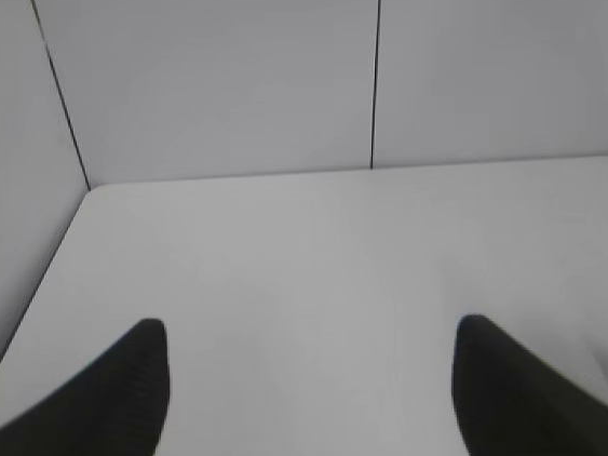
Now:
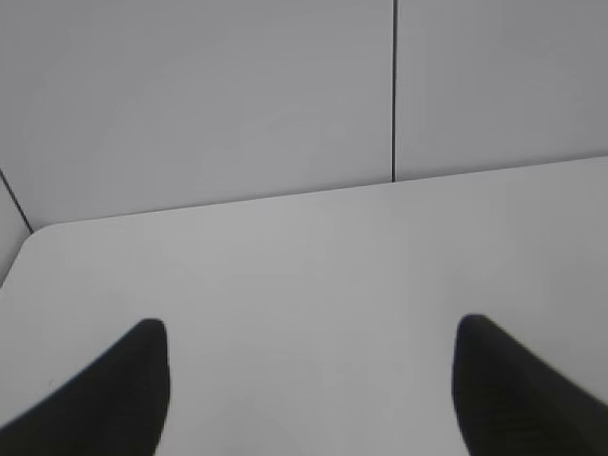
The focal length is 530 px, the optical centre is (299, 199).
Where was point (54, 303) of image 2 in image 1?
[110, 231]
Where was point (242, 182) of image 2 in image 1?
[255, 158]
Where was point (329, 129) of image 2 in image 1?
[326, 121]
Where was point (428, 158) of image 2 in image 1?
[400, 150]
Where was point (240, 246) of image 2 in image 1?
[252, 203]
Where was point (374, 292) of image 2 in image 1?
[351, 235]
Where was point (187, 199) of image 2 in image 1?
[211, 169]
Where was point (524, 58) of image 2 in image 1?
[474, 78]
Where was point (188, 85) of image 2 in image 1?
[222, 79]
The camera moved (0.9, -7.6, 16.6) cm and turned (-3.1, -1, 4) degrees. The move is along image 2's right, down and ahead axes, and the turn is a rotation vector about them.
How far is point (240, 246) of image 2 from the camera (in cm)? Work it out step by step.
Same point in image 1: (252, 203)
Lens distortion: small
Corrected for the turn = (252, 203) rotated by (3.1, 1, -4) degrees = (261, 177)
Disparity in y = 177 - 246 = -69 px
Pixels from centre = 177 - 199 = -22 px
Depth = (focal length * move down - pixels from centre * move ahead) / disparity = (530 * (-7.6) - (-22) * 16.6) / (-69) = (-4028 - (-365.2)) / (-69) = -3662.8 / (-69) = 53.1 cm
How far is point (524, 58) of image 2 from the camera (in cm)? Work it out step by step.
Same point in image 1: (474, 78)
Lens distortion: small
Corrected for the turn = (474, 78) rotated by (3.1, 1, -4) degrees = (477, 34)
Disparity in x = 477 - 524 = -47 px
Pixels from centre = 477 - 299 = 178 px
Depth = (focal length * move right - pixels from centre * move ahead) / disparity = (530 * 0.9 - 178 * 16.6) / (-47) = (477 - 2954.8) / (-47) = -2477.8 / (-47) = 52.7 cm
